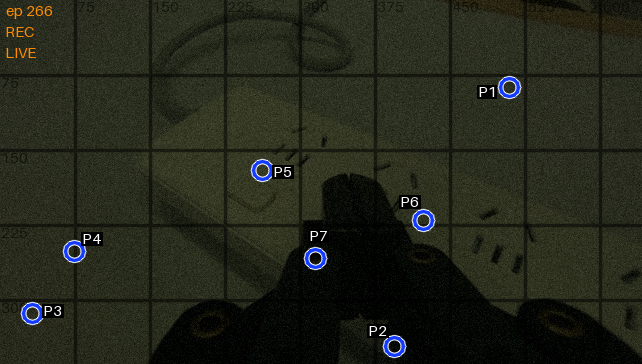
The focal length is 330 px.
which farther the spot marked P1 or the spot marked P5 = spot marked P1
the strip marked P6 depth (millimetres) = 113
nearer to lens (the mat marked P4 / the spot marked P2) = spot marked P2
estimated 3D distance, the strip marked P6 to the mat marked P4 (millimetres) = 146
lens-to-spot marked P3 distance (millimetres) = 124
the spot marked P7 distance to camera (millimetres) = 72
